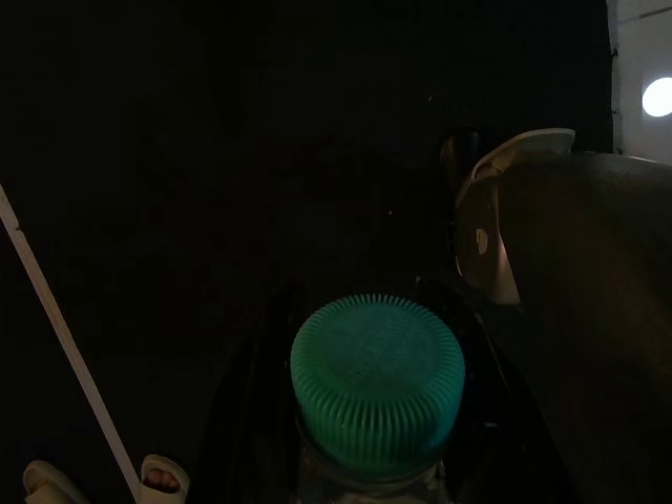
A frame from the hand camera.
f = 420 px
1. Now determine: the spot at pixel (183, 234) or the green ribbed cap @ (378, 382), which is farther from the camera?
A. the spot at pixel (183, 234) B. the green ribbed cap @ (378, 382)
A. the spot at pixel (183, 234)
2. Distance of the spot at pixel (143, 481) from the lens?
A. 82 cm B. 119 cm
A. 82 cm
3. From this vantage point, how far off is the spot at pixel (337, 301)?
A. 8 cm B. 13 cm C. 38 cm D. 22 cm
A. 8 cm
